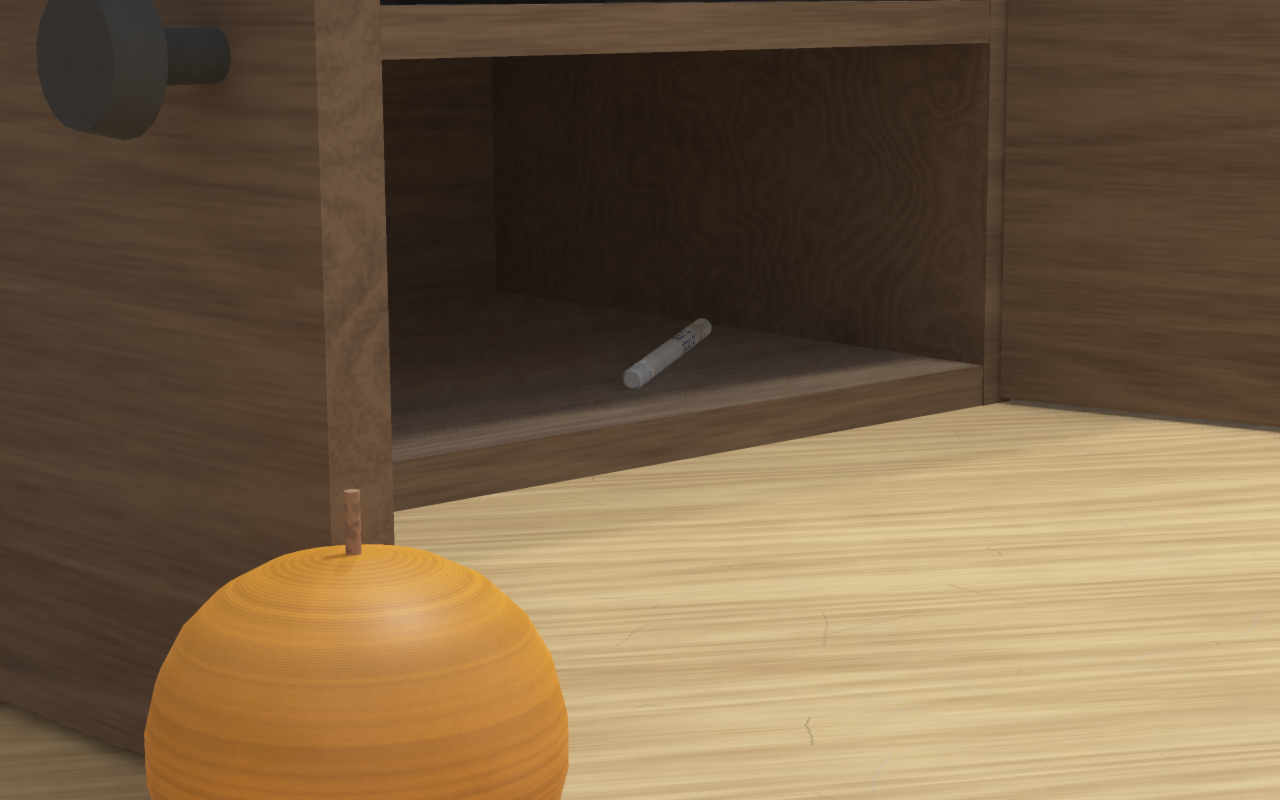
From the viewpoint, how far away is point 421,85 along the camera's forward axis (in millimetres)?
1013

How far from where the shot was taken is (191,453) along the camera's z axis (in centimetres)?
42.1

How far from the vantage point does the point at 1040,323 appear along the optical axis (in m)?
0.825

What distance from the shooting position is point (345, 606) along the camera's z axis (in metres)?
0.343

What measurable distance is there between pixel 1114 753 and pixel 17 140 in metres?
0.248

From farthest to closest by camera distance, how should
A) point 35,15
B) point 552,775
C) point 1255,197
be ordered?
point 1255,197, point 35,15, point 552,775

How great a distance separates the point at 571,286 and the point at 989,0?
0.270 m

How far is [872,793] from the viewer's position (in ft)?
1.411

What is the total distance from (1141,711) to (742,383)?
33.5 cm

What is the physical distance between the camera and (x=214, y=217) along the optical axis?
15.98 inches

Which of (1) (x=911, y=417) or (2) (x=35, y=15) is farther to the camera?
(1) (x=911, y=417)

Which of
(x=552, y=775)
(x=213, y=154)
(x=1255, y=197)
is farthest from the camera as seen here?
(x=1255, y=197)

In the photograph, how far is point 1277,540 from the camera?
626 mm

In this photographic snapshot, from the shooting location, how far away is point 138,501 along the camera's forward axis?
0.435 m

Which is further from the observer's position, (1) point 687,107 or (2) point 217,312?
(1) point 687,107

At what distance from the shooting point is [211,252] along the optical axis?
408mm

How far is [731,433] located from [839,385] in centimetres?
5.7

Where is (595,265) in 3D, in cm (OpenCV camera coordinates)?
(-1.9, -5.9, 99.7)

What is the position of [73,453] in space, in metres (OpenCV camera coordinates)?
(-0.112, 0.011, 0.450)

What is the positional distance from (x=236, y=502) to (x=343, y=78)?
0.081 m

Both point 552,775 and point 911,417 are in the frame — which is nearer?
point 552,775

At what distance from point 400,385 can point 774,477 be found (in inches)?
6.11

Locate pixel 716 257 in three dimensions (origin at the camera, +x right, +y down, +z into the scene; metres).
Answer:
(0.031, -0.059, 0.936)
